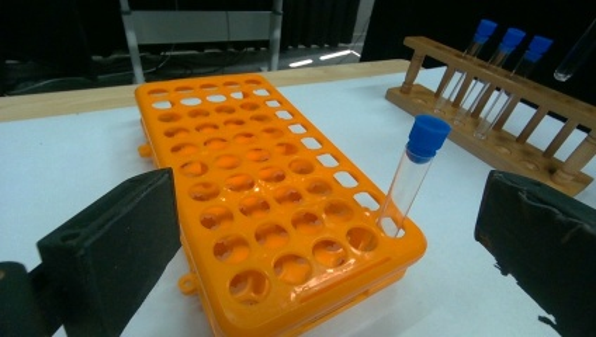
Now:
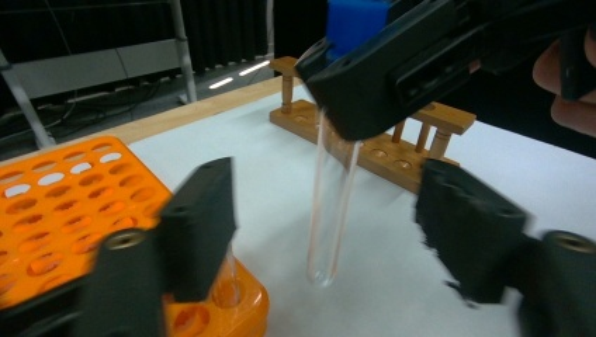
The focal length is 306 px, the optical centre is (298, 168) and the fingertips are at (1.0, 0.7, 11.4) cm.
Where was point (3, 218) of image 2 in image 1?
[187, 119]
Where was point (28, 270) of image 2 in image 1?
[215, 162]
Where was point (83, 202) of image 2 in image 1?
[248, 122]
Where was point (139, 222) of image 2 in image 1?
[300, 149]
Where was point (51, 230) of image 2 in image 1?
[227, 138]
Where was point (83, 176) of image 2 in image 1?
[243, 102]
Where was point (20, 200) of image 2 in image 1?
[195, 109]
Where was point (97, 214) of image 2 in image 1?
[264, 134]
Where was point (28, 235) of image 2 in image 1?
[209, 136]
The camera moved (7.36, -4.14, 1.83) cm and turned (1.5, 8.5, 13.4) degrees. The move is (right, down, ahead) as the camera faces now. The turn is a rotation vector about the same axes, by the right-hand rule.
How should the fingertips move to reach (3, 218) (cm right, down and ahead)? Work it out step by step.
In image 1: (187, 119)
Lens distortion: small
Without the rotation = (187, 119) rotated by (-1.5, -8.5, -13.4) degrees = (125, 158)
Shift in x = 125 − 3 = 122 px
Pixels from centre = 125 − 298 = -173 px
Depth = (focal length × move right − pixels from centre × move ahead) / shift = (306 × 7.36 − (-173) × 1.83) / 122 = (2252.16 − (-316.59)) / 122 = 2568.75 / 122 = 21.1 cm
Right of the camera ≈ -20.5 cm
Down from the camera ≈ 3.4 cm
Offset = (right, down, depth) − fingertips = (-20.5, 3.4, 21.1) − (1.0, 0.7, 11.4) = (-21.5, 2.7, 9.7) cm
Between the fingers? no
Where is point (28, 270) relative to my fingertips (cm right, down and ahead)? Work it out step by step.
In image 1: (215, 162)
Lens distortion: small
Without the rotation = (215, 162) rotated by (-1.5, -8.5, -13.4) degrees = (166, 196)
Shift in x = 166 − 28 = 138 px
Pixels from centre = 166 − 298 = -132 px
Depth = (focal length × move right − pixels from centre × move ahead) / shift = (306 × 7.36 − (-132) × 1.83) / 138 = (2252.16 − (-241.56)) / 138 = 2493.72 / 138 = 18.1 cm
Right of the camera = (x − centre x) × depth / focal length = (28 − 298) × 18.1 / 306 = -16.0 cm
Down from the camera = (y − centre y) × depth / focal length = (270 − 168) × 18.1 / 306 = 6.0 cm
Offset = (right, down, depth) − fingertips = (-16.0, 6.0, 18.1) − (1.0, 0.7, 11.4) = (-17.0, 5.3, 6.7) cm
Between the fingers? no
